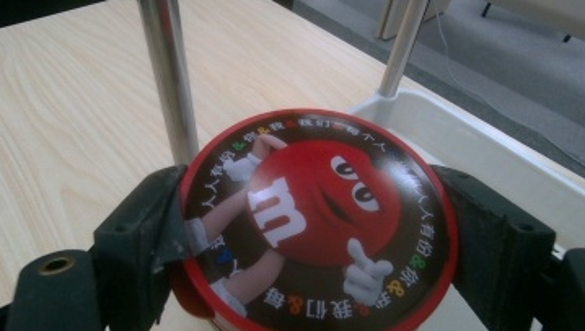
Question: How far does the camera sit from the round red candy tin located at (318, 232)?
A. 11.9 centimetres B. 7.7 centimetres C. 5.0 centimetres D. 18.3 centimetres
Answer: B.

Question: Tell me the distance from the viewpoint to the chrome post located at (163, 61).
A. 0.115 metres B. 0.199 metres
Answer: A.

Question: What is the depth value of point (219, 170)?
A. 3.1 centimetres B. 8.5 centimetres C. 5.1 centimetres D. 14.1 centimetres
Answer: B.

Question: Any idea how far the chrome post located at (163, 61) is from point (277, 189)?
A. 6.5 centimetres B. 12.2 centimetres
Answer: A.

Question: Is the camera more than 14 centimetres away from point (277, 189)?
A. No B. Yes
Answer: A.

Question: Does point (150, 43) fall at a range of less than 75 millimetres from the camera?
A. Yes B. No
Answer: B.

